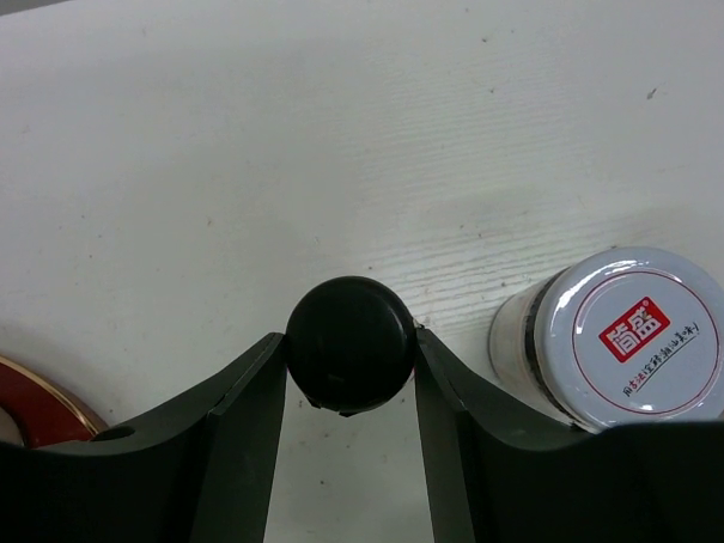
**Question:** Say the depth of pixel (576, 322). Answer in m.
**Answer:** I'd estimate 0.147 m.

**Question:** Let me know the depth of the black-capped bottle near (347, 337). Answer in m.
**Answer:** Somewhere near 0.140 m.

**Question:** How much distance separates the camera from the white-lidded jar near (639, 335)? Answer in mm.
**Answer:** Estimated at 144 mm.

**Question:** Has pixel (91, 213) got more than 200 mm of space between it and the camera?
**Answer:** Yes

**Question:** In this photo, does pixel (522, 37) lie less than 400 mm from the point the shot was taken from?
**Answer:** Yes

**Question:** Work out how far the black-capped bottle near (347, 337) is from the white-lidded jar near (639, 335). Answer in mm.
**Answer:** About 91 mm, straight-line.

